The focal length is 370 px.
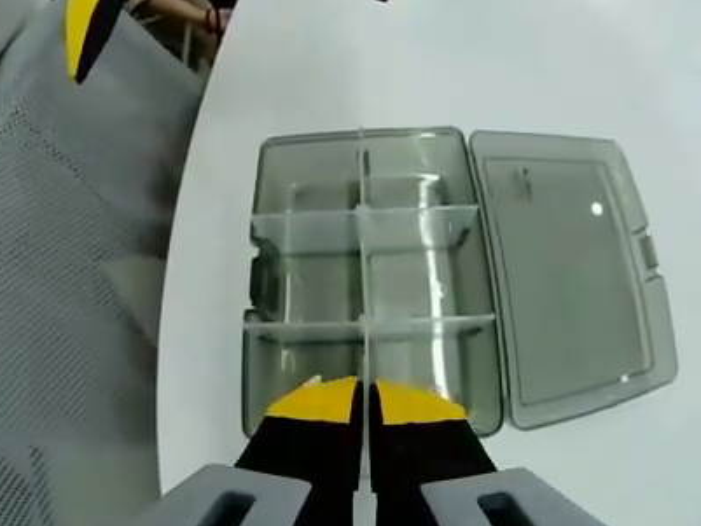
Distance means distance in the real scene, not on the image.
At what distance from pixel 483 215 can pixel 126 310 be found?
232 millimetres

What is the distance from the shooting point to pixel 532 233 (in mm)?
188

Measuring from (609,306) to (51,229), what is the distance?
343 mm

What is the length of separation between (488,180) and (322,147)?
0.097 meters

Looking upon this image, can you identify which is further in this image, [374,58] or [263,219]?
[374,58]

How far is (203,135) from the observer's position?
0.865 ft

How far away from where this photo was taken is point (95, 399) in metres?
0.181

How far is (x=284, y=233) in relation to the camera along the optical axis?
0.191m

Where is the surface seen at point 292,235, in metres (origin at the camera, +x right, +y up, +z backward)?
(-0.031, 0.015, -0.195)

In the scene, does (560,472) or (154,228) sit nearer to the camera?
(560,472)

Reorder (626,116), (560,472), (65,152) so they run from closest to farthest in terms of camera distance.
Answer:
(560,472) → (65,152) → (626,116)

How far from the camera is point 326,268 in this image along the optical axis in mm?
219

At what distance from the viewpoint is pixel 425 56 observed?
0.889 ft

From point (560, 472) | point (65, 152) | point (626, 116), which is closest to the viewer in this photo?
point (560, 472)

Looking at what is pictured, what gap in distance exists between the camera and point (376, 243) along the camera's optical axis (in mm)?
211

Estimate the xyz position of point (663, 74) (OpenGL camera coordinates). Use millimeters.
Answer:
(336, 189, -249)

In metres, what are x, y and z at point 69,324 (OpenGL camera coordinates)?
(-0.178, -0.045, -0.183)

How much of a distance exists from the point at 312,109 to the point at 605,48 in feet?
1.012

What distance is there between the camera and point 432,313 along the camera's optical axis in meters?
0.205

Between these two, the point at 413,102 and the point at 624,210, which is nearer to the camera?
the point at 624,210

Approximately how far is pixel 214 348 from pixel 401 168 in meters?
0.159

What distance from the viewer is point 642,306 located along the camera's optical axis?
0.169m

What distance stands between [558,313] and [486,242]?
0.190 feet
